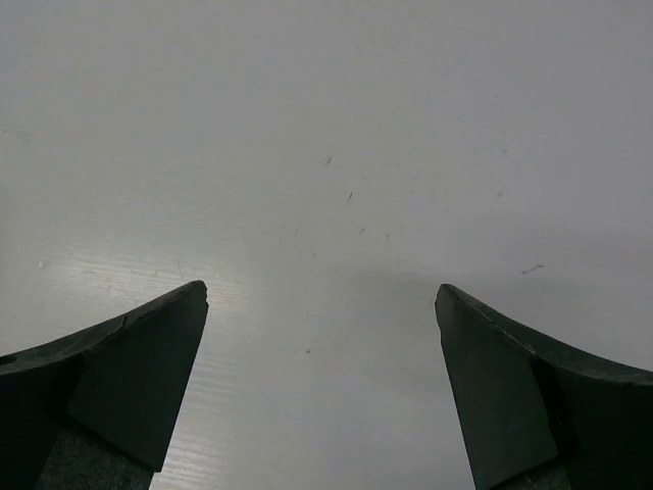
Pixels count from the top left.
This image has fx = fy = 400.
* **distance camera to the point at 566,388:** 6.5 cm
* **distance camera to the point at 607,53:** 36.4 cm
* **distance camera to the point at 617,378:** 6.4 cm
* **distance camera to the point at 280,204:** 31.6 cm
